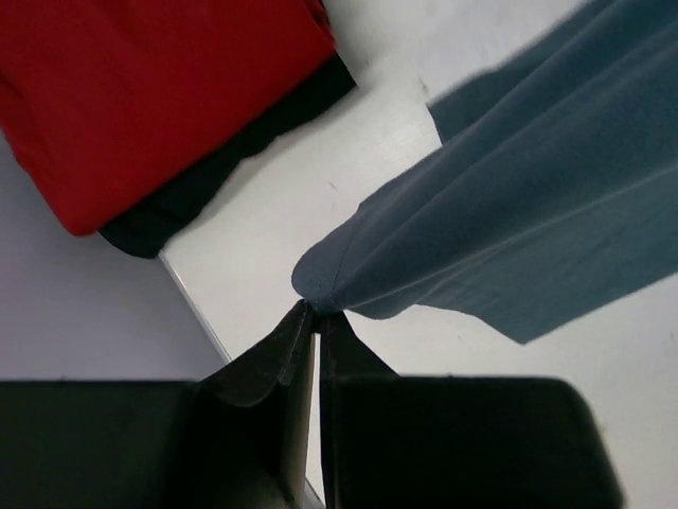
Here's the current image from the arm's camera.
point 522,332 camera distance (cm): 29.9
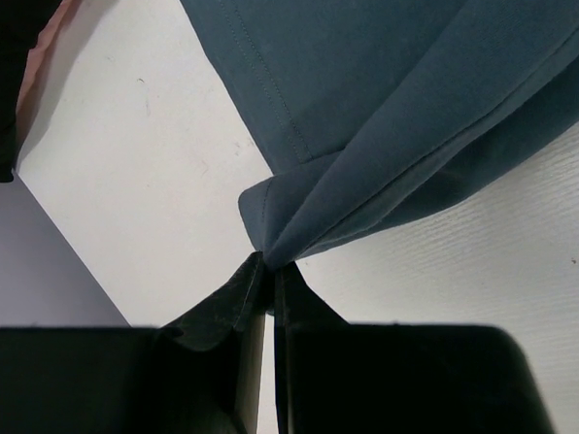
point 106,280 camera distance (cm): 34.9
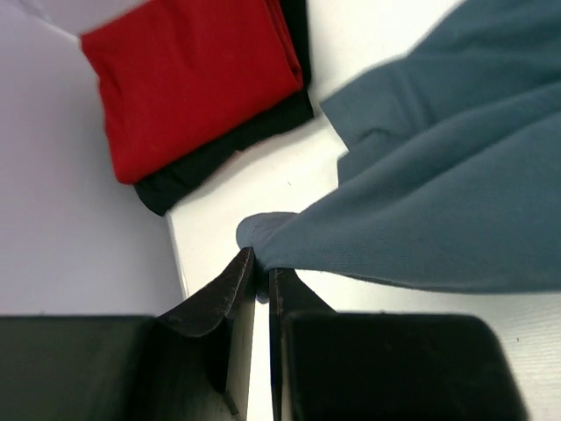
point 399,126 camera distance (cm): 28.3
